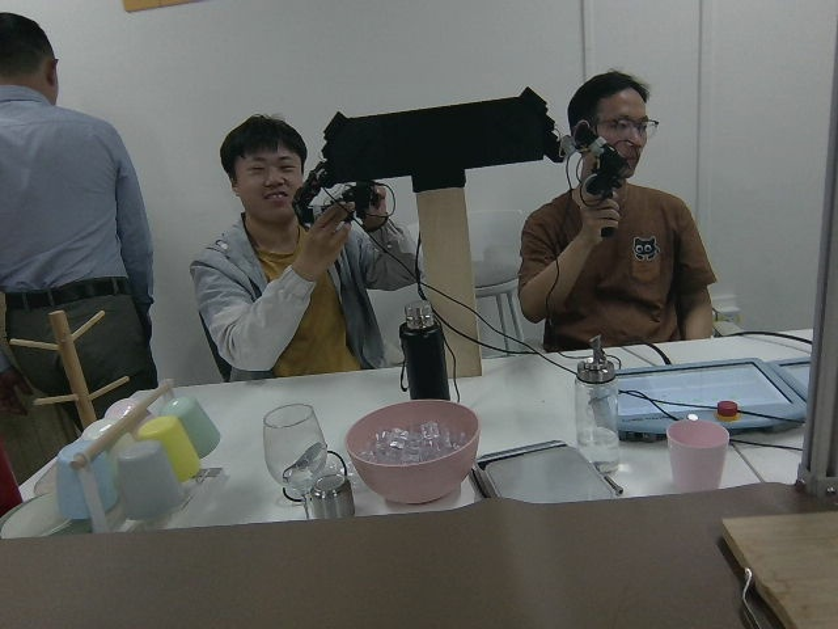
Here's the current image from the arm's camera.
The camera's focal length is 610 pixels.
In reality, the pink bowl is 18.6 centimetres wide.
